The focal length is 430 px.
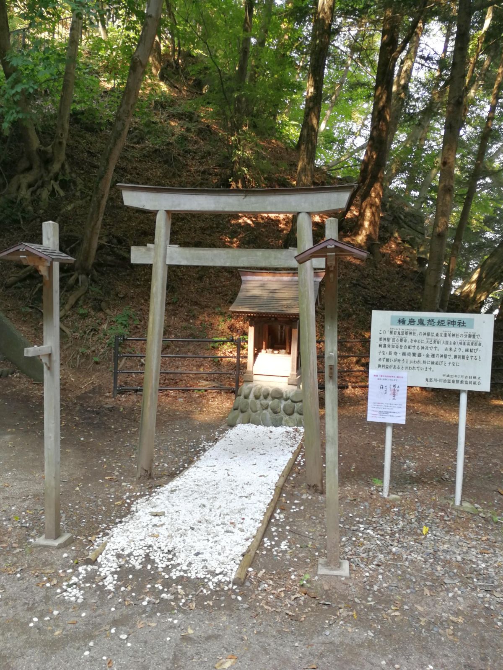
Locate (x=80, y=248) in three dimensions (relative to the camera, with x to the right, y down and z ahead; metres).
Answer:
(-3.95, -1.99, 9.87)

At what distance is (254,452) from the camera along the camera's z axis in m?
5.50

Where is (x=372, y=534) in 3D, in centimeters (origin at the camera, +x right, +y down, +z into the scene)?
(102, 168, 360)

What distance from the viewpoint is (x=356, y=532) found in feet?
11.9

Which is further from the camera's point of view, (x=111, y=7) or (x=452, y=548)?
(x=111, y=7)

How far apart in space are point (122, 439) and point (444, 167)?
720 centimetres

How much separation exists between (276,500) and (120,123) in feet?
25.3

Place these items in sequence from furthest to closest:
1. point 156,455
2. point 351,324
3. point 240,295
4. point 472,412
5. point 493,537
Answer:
point 351,324 > point 472,412 > point 240,295 > point 156,455 > point 493,537

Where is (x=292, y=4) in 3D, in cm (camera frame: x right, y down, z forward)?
(116, -935, 1210)

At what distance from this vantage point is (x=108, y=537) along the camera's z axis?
135 inches

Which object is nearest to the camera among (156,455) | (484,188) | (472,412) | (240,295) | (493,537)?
(493,537)

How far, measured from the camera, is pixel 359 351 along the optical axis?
965 centimetres

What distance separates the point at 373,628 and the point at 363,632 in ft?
0.26

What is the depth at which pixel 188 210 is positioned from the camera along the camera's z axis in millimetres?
4758

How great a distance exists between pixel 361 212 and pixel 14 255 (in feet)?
34.4

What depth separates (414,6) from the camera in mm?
8391

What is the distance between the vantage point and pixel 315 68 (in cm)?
934

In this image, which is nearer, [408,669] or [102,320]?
[408,669]

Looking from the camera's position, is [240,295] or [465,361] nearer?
[465,361]

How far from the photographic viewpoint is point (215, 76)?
11320 millimetres

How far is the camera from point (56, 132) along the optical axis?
11031 millimetres

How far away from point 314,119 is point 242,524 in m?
8.79

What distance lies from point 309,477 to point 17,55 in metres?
8.38
